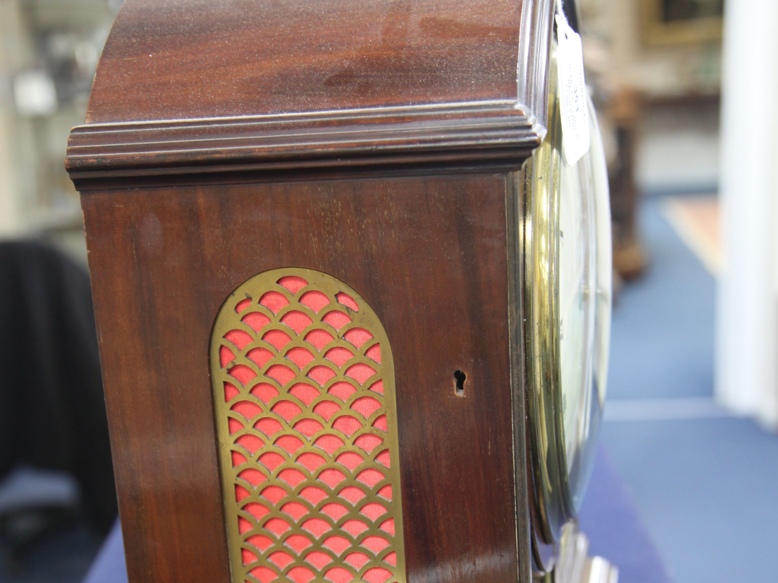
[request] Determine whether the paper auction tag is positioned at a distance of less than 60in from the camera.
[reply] yes
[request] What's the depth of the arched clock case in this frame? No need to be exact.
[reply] 29in
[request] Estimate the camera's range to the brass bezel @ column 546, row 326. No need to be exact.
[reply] 28in
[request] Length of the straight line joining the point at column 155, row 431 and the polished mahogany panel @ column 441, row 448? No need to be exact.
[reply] 5in
